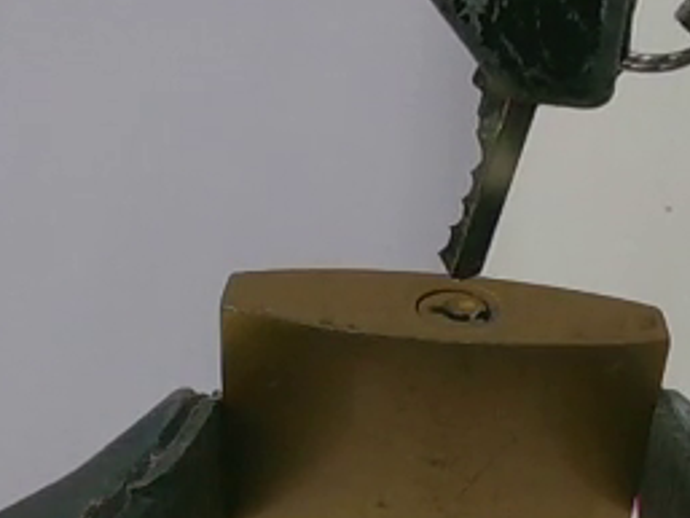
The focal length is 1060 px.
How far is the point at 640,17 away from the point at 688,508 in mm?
596

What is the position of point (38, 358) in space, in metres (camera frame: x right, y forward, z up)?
(-0.182, 0.647, -0.060)

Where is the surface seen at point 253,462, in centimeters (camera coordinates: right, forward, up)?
(-1.2, 13.9, -2.7)

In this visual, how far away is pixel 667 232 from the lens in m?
0.58

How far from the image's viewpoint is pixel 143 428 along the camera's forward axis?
0.13 metres

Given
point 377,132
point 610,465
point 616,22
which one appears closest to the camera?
point 616,22

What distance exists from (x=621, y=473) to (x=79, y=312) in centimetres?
56.5

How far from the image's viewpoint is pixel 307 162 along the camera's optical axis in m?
0.74

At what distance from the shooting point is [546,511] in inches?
5.17

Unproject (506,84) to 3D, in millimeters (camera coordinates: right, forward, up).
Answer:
(18, 116, 19)

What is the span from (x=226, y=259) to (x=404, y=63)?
0.680 feet

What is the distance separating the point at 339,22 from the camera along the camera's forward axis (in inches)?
30.39

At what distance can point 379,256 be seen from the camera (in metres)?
0.76

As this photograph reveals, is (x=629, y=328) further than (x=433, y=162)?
No

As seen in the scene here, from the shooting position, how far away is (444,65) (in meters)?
0.80

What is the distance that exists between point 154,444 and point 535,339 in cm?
4.6

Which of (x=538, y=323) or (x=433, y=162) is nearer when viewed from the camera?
(x=538, y=323)

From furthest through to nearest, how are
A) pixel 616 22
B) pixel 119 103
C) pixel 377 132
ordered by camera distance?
pixel 377 132, pixel 119 103, pixel 616 22

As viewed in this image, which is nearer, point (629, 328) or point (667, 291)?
point (629, 328)

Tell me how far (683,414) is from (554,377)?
1.7 centimetres

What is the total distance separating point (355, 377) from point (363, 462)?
1.2 centimetres

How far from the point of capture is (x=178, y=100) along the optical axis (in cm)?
71.1

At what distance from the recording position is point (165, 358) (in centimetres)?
67.8
